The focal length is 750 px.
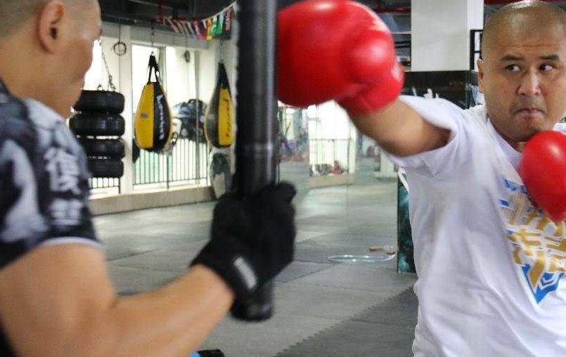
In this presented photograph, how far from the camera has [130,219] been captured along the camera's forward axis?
10.6 metres

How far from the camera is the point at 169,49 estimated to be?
12.9 m

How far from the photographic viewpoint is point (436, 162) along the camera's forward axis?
142cm

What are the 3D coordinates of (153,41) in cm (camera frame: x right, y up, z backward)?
(-201, 214, -1190)

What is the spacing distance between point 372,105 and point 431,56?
558 cm

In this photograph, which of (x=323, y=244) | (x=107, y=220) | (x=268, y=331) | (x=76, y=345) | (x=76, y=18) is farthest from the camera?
(x=107, y=220)

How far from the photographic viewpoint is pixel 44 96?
39.7 inches

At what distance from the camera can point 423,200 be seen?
5.16ft

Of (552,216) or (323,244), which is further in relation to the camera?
(323,244)

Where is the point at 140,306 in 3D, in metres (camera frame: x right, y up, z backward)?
(-0.16, -0.14, -0.85)

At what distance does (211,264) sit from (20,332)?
21 centimetres

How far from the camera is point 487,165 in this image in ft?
4.88

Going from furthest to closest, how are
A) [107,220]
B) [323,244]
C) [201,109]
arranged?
[201,109] > [107,220] > [323,244]

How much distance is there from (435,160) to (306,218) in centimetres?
933

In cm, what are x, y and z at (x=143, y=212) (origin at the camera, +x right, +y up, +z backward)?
(-209, -51, -1156)

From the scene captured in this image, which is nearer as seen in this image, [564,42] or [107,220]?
[564,42]

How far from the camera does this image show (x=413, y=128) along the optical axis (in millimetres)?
1297

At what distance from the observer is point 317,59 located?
1025mm

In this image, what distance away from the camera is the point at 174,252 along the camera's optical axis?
7639 mm

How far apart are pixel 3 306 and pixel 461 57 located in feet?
19.5

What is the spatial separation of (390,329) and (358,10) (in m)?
3.82

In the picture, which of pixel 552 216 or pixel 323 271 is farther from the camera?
pixel 323 271

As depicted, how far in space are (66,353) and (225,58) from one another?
12539 millimetres
